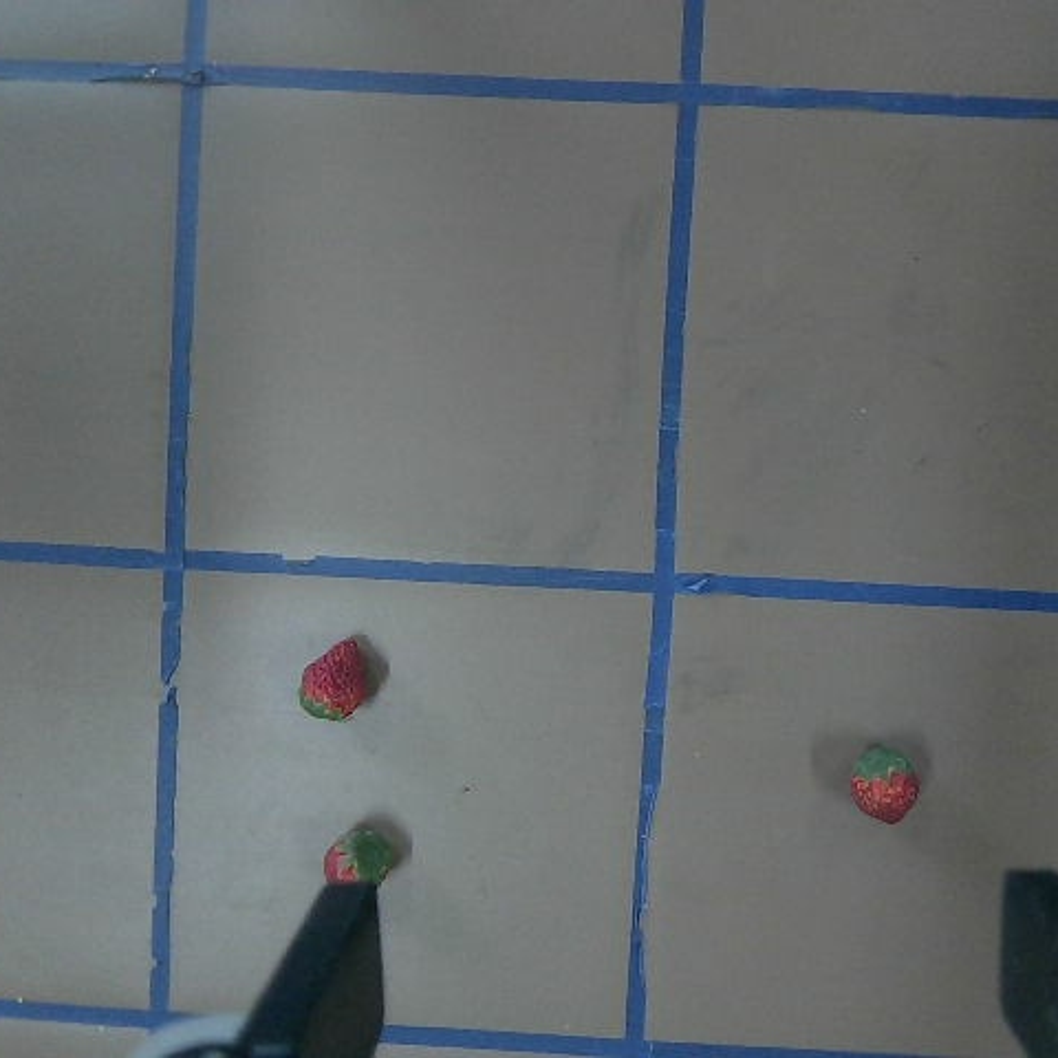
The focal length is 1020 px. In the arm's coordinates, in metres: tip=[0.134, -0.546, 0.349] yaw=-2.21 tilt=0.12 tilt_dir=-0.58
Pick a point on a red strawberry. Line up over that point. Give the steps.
Red strawberry: pixel (884, 776)
Spot straight below the gripper: (646, 659)
Offset right in the image ~ 0.110 m
Offset up in the image ~ -0.055 m
Image right, in the arm's axes = (cos(yaw), sin(yaw)) = (cos(-2.21), sin(-2.21)) = (-0.597, -0.803)
Image up, in the arm's axes = (-sin(yaw), cos(yaw)) = (0.803, -0.597)
Move = offset right * image right + offset up * image up = 0.110 * (-0.597, -0.803) + (-0.055) * (0.803, -0.597) = (-0.110, -0.055) m
Goal = tip + move = (0.134, -0.546) + (-0.110, -0.055) = (0.024, -0.601) m
Distance to move = sqrt((-0.110)**2 + (-0.055)**2) = 0.123 m
Lined up before the move (within 0.02 m)? 0.123 >= 0.02, so no
